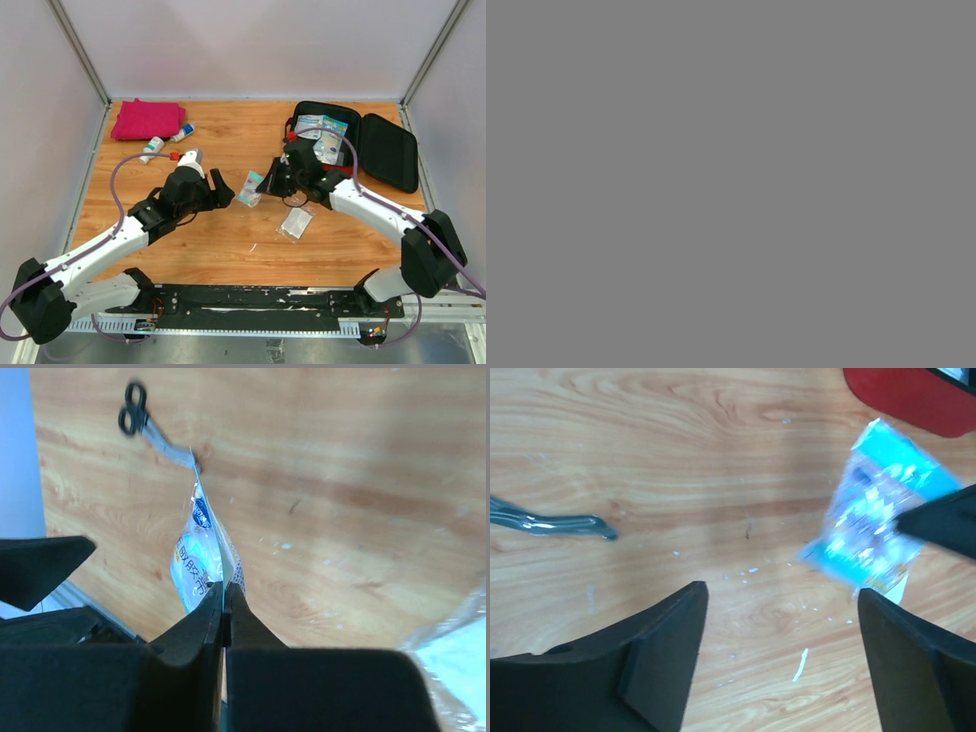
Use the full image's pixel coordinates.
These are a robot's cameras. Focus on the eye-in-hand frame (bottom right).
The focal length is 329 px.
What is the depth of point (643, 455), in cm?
26.0
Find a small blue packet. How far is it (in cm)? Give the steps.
Location: (876, 523)
Opposite edges: (845, 581), (918, 447)
Apparent size = sqrt((918 - 845)**2 + (581 - 447)**2) = 153 px
Real size ~ 8.8 cm
Distance = focal length * real size / apparent size = 329 * 8.8 / 153 = 18.9 cm
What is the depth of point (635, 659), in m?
0.080
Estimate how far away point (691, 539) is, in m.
0.276
